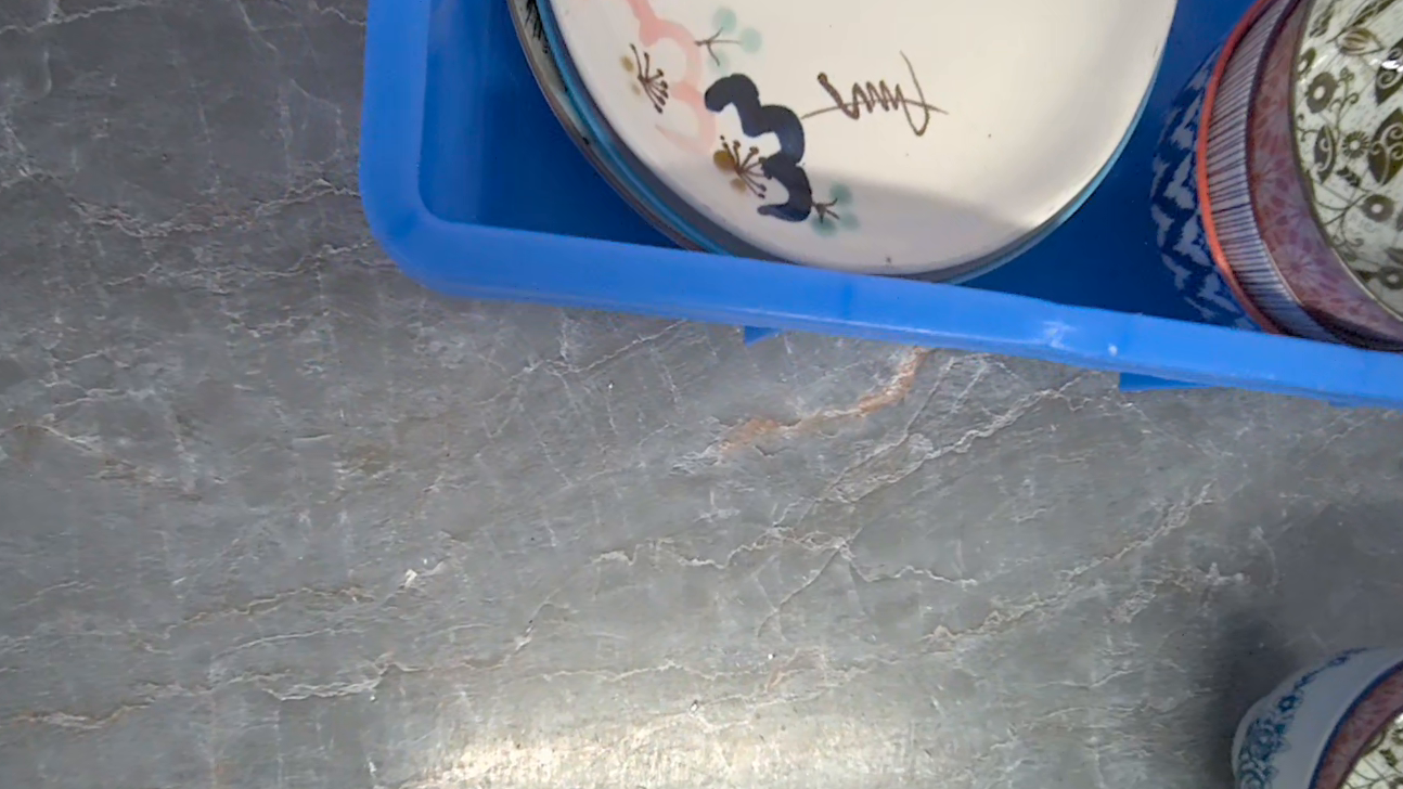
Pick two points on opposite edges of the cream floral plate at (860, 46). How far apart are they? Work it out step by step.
True span ≈ 18.2 cm
Edges: (566, 62), (1157, 62)
Span in the image = 1157 - 566 = 591 px
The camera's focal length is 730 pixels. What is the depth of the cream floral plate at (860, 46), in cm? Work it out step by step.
Distance from the camera = focal length * true span / span in the image = 730 * 18.2 / 591 = 22.5 cm
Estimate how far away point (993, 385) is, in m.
0.286
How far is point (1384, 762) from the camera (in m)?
0.307
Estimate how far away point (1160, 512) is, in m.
0.304
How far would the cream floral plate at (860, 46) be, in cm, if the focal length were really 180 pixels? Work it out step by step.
Distance from the camera = focal length * true span / span in the image = 180 * 18.2 / 591 = 5.5 cm
